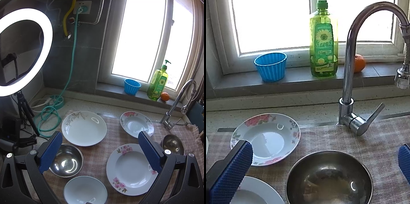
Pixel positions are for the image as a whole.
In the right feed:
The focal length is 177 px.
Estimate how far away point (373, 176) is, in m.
0.34
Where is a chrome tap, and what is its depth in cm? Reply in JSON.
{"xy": [350, 71], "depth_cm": 39.3}
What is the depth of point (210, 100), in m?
0.55
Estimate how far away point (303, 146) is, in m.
0.41
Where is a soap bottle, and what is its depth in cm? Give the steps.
Pixel: (323, 40)
Opposite edges: (309, 32), (336, 32)
Span in the image = 336 - 309 = 27 px
True span ≈ 8.1 cm
Depth = focal length * true span / span in the image = 177 * 8.1 / 27 = 53.1 cm
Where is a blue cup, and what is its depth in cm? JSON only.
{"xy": [270, 66], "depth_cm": 53.0}
